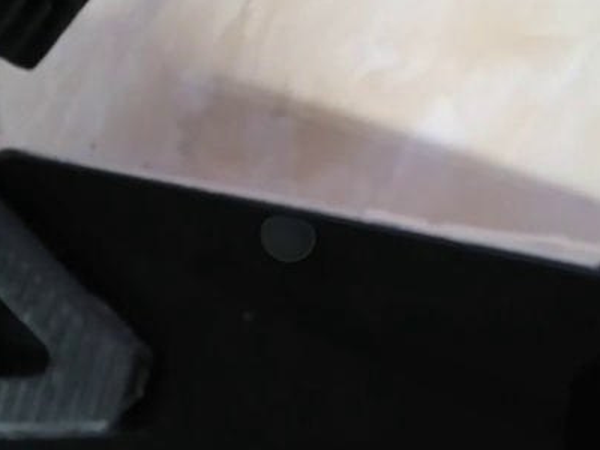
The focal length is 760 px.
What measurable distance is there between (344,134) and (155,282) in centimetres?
5.4

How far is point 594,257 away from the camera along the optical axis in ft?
0.348

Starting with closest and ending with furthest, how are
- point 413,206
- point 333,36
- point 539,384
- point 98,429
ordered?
point 539,384 → point 98,429 → point 413,206 → point 333,36

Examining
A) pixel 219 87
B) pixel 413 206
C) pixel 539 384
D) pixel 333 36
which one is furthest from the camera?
pixel 219 87

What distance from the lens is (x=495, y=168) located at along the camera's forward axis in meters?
0.134

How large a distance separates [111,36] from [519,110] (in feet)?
0.490

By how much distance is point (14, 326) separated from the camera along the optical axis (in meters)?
0.138

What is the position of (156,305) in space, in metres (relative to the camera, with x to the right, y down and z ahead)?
(-0.024, 0.014, 0.129)

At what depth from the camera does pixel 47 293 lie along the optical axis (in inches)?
5.05

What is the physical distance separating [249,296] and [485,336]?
0.126 ft

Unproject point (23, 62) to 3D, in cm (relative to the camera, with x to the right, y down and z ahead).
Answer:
(-6.5, -3.9, 17.5)

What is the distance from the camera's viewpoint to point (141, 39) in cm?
22.5

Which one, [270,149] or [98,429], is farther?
[270,149]

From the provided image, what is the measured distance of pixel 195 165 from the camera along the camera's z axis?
0.191 meters

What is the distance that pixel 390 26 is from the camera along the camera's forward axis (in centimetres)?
15.9

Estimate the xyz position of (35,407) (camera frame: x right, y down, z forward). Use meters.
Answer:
(-0.045, 0.031, 0.125)

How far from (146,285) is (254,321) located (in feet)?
0.073

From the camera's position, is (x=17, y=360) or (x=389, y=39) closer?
(x=17, y=360)

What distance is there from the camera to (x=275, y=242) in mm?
123

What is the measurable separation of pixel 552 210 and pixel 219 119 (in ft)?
0.305

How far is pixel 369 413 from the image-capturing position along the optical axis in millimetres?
109

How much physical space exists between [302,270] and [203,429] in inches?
1.18

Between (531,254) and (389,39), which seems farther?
(389,39)
